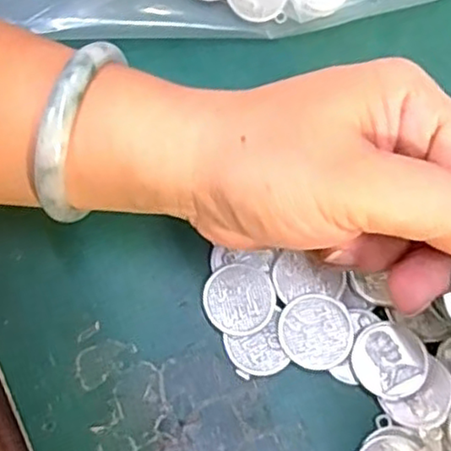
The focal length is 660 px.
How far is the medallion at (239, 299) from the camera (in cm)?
27.4
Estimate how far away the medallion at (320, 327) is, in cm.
26.7
